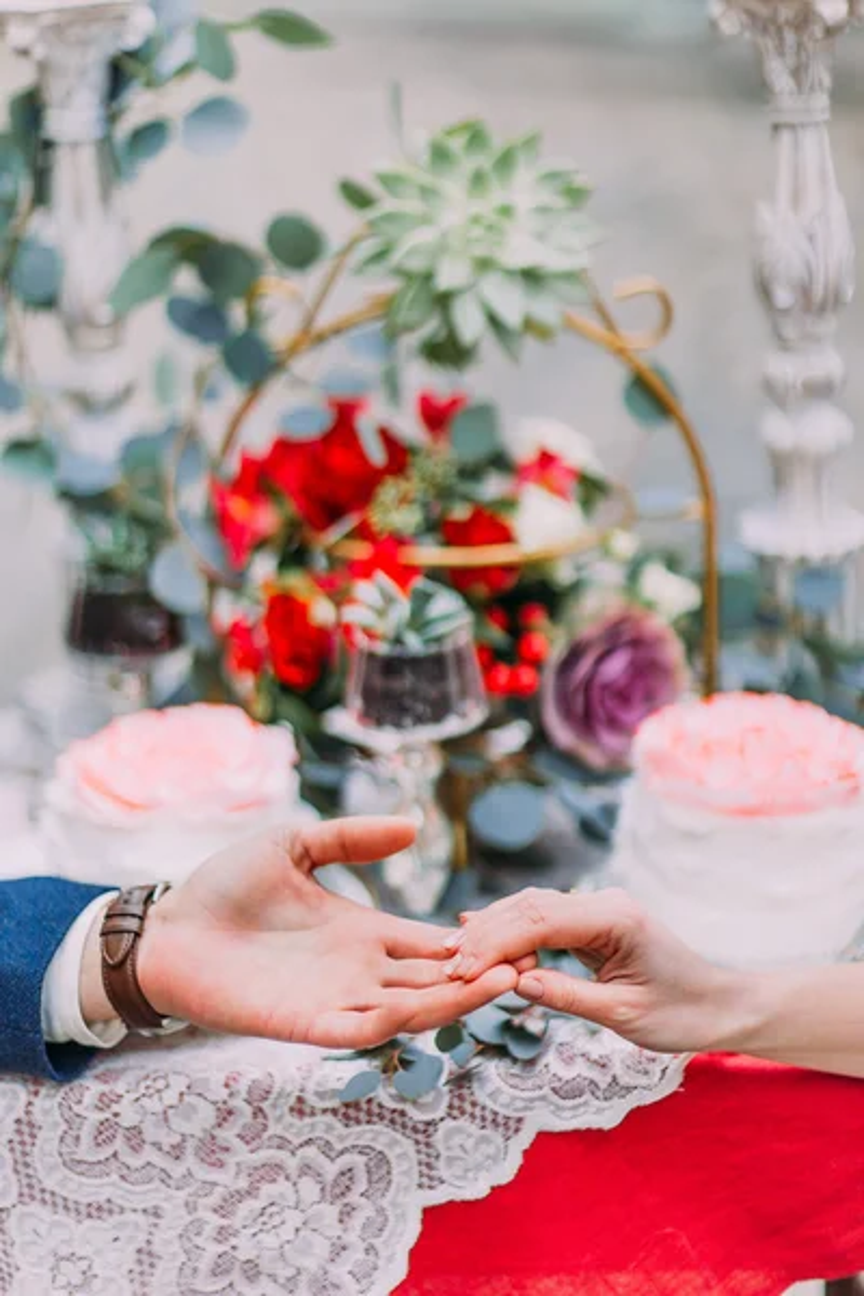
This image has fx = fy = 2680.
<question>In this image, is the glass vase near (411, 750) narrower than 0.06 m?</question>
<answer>no</answer>
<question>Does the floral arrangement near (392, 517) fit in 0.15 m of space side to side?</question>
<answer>no</answer>
